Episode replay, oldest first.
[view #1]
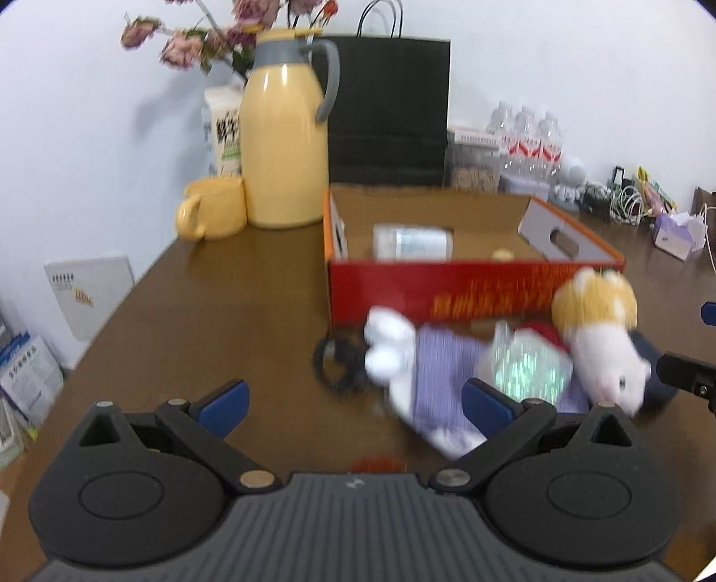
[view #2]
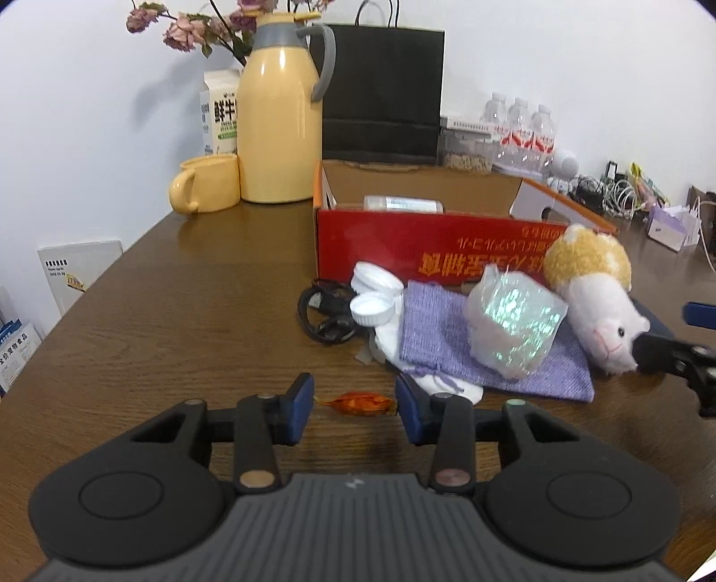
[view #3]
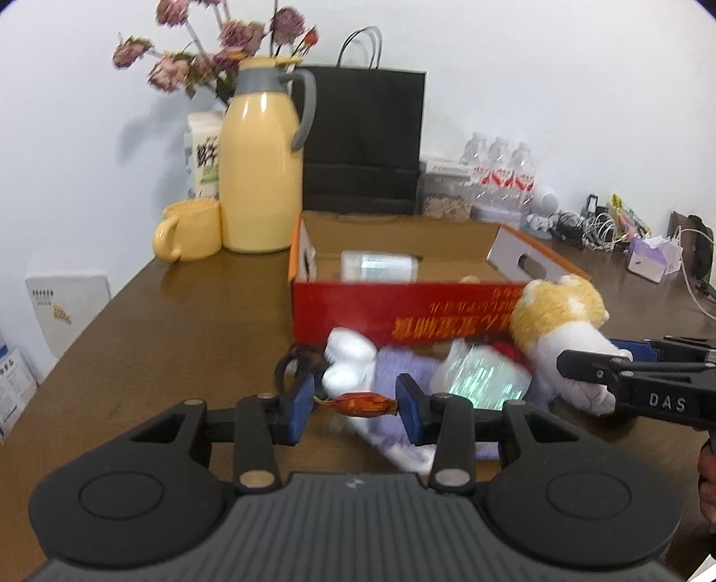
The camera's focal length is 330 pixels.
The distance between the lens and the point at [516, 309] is 0.26 meters.
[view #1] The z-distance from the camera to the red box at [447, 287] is 0.27 meters.
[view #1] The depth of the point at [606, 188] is 0.65 meters.
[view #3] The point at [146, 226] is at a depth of 0.72 meters.
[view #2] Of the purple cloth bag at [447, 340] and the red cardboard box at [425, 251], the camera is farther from the red cardboard box.
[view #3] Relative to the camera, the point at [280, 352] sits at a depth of 0.30 meters.
